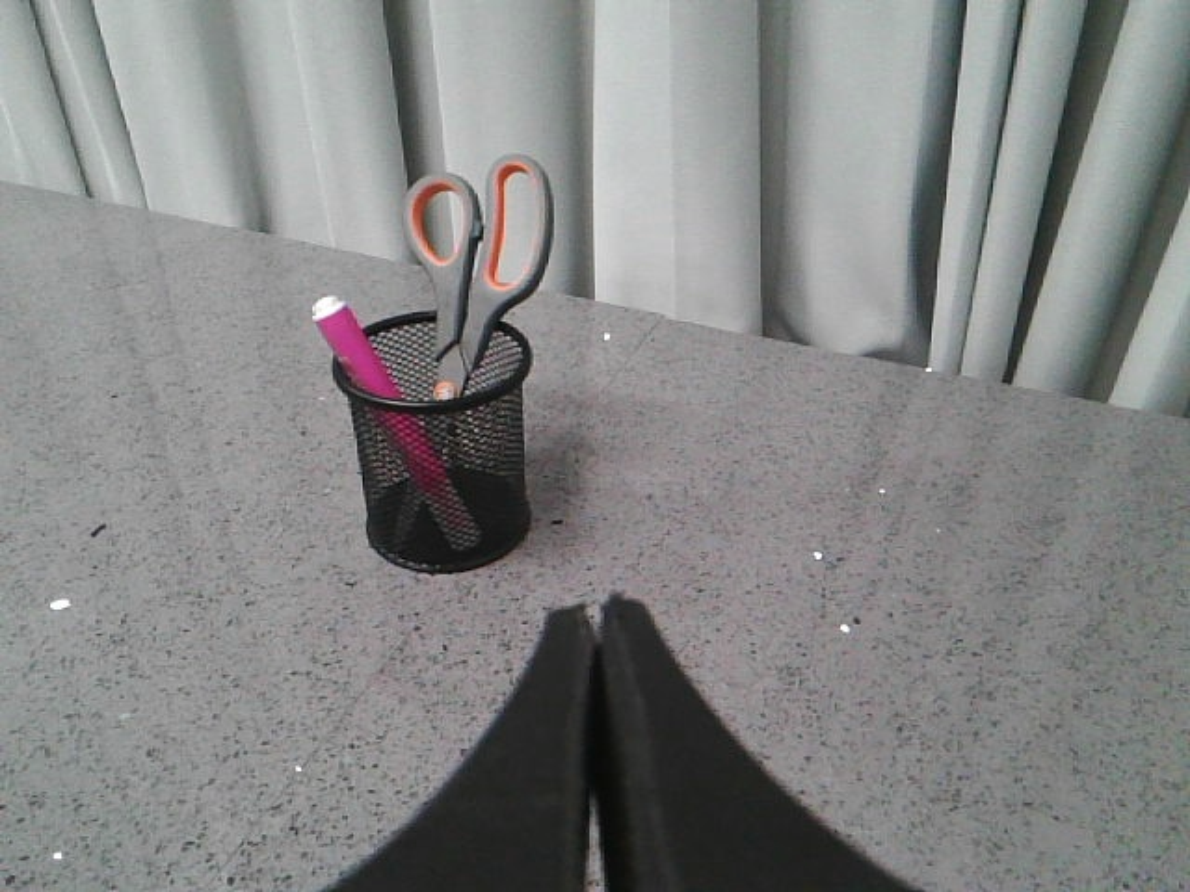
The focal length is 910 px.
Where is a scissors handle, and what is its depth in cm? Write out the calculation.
Location: (449, 270)
Endpoints: (431, 174), (466, 317)
Apparent size = sqrt((466 - 431)^2 + (317 - 174)^2) = 147 px
Real size: about 6.7 cm
Distance = focal length * real size / apparent size = 910 * 6.7 / 147 = 41.5 cm
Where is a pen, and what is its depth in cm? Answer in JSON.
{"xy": [337, 320], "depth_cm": 39.1}
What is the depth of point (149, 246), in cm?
73.2
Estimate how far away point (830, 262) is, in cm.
64.6
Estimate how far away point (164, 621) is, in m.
0.400
